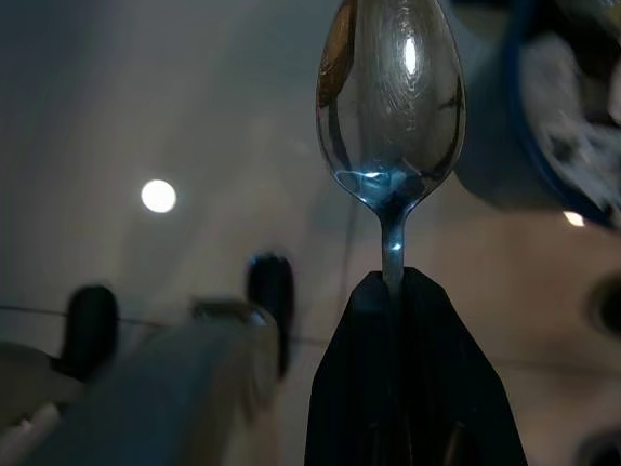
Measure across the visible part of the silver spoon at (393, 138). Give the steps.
Physical span ~ 4.0 cm
Endpoints: (318, 138), (462, 138)
Span in pixels = 462 - 318 = 144 px
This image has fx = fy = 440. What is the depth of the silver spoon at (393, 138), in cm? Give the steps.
Depth = focal length * physical span / span in pixels = 440 * 4.0 / 144 = 12.2 cm
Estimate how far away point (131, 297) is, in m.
0.640
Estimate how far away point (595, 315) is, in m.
0.734
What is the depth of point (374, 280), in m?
0.105
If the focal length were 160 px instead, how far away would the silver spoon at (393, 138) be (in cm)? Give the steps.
Depth = focal length * physical span / span in pixels = 160 * 4.0 / 144 = 4.4 cm
